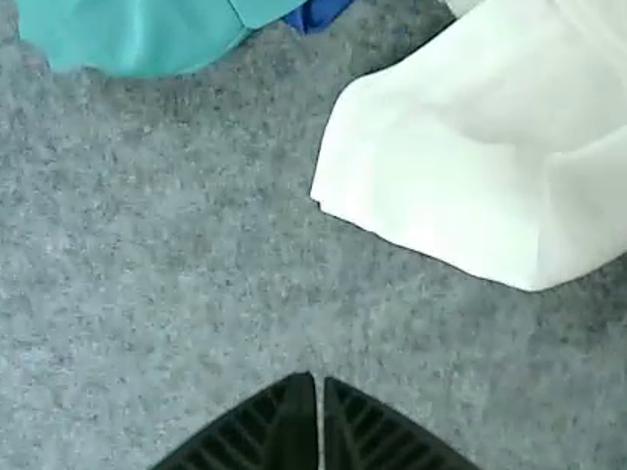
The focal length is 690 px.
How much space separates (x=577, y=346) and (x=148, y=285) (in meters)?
0.141

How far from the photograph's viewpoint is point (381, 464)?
105mm

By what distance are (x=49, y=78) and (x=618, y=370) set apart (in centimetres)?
19.8

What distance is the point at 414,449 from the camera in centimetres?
10.8

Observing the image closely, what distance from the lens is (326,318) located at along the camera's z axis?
8.73 inches

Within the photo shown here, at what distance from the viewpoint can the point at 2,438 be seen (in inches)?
10.05

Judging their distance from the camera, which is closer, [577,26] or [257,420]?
[257,420]

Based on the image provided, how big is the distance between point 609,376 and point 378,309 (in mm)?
75

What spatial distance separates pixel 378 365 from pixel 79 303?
0.341 ft

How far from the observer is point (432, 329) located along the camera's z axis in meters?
0.221

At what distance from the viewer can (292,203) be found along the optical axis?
0.222 m

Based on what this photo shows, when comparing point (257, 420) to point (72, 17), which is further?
point (72, 17)

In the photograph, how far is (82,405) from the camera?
24.9 centimetres

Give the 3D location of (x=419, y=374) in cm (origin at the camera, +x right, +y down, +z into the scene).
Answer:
(3.5, 4.6, 22.4)

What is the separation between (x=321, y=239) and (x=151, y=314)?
0.216 feet

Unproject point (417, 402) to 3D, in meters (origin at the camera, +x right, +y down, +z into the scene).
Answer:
(0.034, 0.055, 0.225)

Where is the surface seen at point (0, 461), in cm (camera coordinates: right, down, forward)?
(-11.5, 8.4, 25.8)

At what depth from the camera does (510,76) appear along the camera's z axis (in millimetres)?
190

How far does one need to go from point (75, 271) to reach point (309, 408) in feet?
0.462

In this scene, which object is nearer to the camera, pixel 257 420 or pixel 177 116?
pixel 257 420

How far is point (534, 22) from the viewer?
0.188 metres
